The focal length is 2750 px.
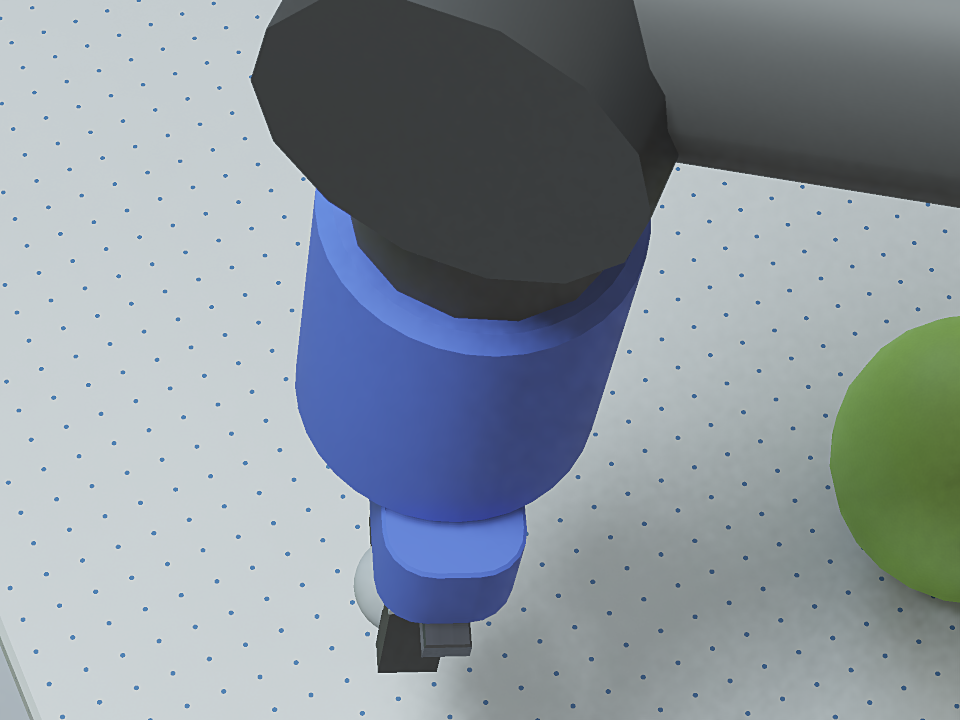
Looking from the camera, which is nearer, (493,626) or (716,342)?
(493,626)

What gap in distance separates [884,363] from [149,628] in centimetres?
22.1

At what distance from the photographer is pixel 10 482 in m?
0.809

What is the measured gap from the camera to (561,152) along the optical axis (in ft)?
1.435

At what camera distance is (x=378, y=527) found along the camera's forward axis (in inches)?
23.11

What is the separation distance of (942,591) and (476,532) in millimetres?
224

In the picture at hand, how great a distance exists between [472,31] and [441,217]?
0.053 metres

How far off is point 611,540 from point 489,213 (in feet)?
1.160

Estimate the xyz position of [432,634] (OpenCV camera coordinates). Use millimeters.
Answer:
(-10, 59, 595)

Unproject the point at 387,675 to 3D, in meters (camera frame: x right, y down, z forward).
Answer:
(-0.026, 0.089, 0.779)

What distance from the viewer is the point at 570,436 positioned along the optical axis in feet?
1.852

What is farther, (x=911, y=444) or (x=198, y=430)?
(x=198, y=430)

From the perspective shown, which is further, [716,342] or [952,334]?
[716,342]

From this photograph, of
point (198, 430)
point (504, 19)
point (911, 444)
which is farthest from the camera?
point (198, 430)

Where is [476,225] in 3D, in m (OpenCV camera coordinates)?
(-0.001, -0.023, 0.464)

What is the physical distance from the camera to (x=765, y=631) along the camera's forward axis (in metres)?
0.788

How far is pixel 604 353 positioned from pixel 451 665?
10.17 inches

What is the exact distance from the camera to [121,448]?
816 millimetres

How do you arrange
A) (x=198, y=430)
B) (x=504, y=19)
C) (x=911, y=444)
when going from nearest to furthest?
(x=504, y=19) < (x=911, y=444) < (x=198, y=430)

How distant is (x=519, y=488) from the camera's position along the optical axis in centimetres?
57.1

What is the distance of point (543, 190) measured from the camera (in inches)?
17.64

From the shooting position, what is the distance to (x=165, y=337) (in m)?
0.837

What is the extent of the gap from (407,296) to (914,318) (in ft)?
1.183
